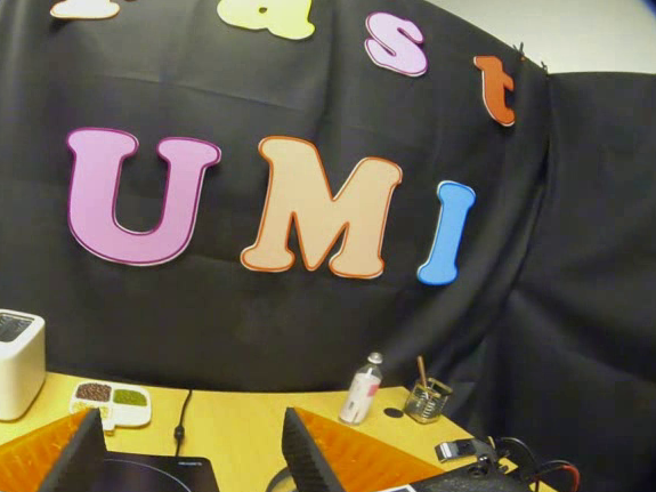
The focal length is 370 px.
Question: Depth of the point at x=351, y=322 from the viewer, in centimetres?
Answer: Depth: 87.2 centimetres.

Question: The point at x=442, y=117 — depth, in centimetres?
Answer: It's 91.1 centimetres away.

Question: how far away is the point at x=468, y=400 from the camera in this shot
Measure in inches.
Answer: 44.5 inches, roughly.

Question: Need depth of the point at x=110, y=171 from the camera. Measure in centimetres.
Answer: The point at x=110, y=171 sits about 59.8 centimetres away.

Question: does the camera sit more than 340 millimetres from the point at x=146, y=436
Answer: Yes

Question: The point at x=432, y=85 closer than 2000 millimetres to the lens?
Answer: Yes

